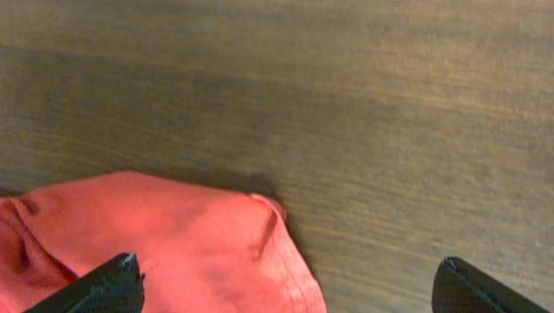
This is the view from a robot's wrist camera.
Tell me the distance from the viewpoint to the surface at (333, 243). Tell me briefly.

Looks like 18.9 cm.

What depth would a depth sensor at the camera report for the surface at (223, 191)? Answer in a sentence.

It's 20.3 cm away.

If you stretched a string from the surface at (333, 243) straight to the surface at (408, 187), how long would it be? Tell me briefly.

Looks like 4.5 cm.

Estimate, in the real 3D scene, the distance from the surface at (307, 68) to the surface at (493, 112). Answer in a sentence.

I'd say 9.5 cm.

Tell me how far it is between the surface at (350, 176) and the surface at (223, 191). Tell me briefly.

approx 6.6 cm

